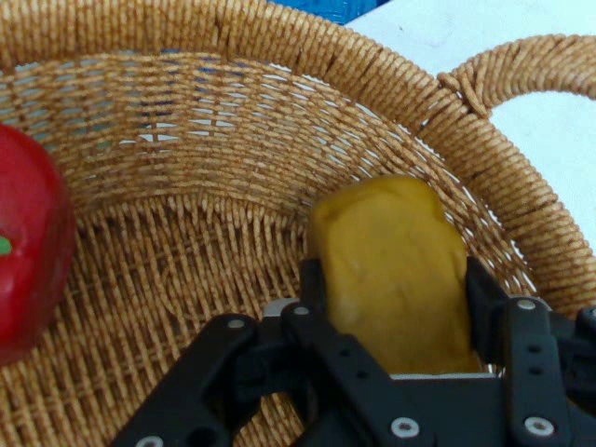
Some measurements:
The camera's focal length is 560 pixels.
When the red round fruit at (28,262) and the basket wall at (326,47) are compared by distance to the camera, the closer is the red round fruit.
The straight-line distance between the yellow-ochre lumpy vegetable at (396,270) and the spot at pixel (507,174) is 2.0 inches.
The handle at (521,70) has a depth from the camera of 6.9 inches.
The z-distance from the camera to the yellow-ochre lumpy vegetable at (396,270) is 6.9 inches.
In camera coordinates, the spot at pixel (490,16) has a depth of 13.8 inches.
